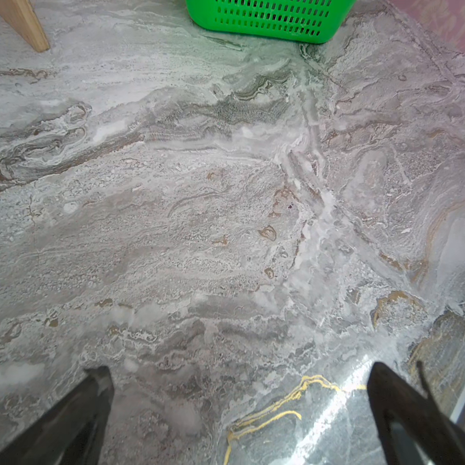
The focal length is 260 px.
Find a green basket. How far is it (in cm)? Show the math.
Position in the image: (295, 20)
Endpoints: (195, 21), (342, 21)
Size in the image = 342 - 195 = 147 px
Real size ≈ 18.6 cm
Distance from the camera = focal length * real size / size in the image = 260 * 18.6 / 147 = 32.9 cm
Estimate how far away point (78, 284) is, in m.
0.193
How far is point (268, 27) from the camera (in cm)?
33.3
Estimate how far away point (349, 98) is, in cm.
32.5
